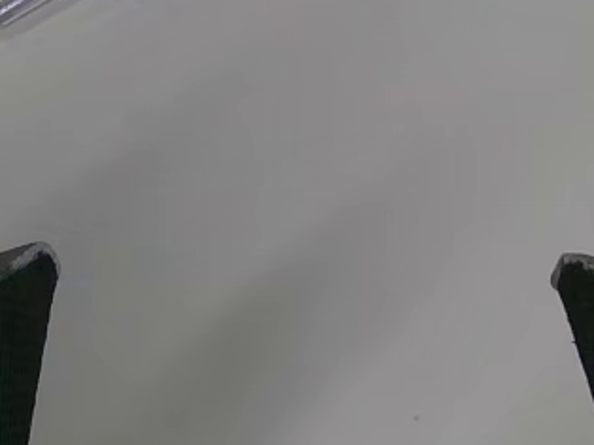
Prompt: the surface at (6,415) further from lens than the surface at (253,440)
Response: No.

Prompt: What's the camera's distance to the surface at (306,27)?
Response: Estimated at 21.7 cm.

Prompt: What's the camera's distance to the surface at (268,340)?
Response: That's 19.3 cm.

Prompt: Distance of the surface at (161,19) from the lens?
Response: Close to 20.7 cm.

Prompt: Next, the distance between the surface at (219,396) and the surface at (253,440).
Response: It's about 1.4 cm.

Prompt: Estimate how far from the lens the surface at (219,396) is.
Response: That's 18.4 cm.

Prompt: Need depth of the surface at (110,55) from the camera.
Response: 20.2 cm or so.

